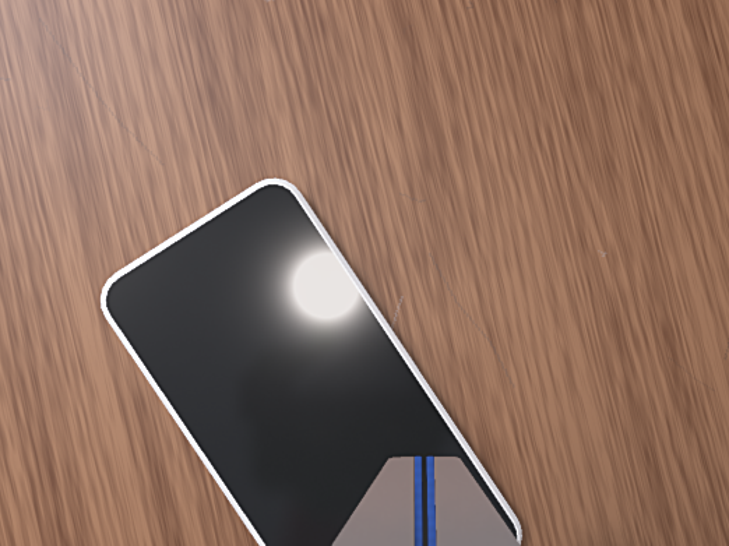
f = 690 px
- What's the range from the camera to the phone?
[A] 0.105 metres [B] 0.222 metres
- B
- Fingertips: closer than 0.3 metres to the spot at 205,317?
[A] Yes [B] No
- A
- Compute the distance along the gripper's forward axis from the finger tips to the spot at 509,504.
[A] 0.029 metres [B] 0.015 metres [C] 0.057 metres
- C
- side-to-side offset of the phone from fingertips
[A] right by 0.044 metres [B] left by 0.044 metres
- B
